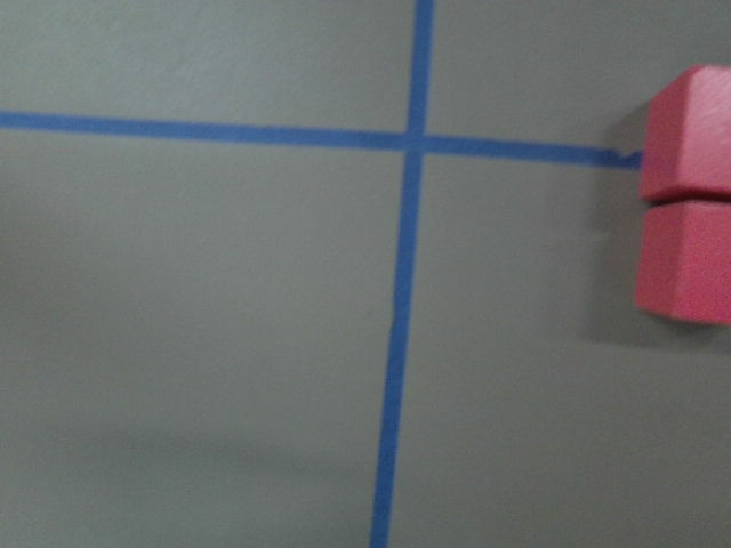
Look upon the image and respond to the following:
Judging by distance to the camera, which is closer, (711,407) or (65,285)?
(711,407)

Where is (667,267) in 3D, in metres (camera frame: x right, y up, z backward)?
(0.132, 0.004, -0.231)

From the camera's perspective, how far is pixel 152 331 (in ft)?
1.001

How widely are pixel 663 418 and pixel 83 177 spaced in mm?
341

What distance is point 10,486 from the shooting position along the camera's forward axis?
32.8 centimetres

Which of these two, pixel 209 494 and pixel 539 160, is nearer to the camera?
pixel 539 160

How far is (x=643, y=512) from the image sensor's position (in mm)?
272

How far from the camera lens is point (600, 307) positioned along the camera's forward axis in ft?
0.885

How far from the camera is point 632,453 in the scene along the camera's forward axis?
27.1cm

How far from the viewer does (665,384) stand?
26.7 centimetres

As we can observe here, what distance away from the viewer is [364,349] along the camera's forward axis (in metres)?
0.289

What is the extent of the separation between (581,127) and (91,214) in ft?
0.894

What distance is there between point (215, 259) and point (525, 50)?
19.8 centimetres

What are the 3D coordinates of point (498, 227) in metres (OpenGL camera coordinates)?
(0.069, 0.025, -0.275)

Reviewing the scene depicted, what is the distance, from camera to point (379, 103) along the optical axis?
0.918 ft

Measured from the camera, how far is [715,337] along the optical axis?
10.33 inches

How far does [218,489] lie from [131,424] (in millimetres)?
64

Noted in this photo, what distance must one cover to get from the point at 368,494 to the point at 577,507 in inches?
4.35

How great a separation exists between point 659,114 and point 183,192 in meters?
0.245

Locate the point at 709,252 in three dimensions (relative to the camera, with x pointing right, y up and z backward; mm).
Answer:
(142, 10, -218)
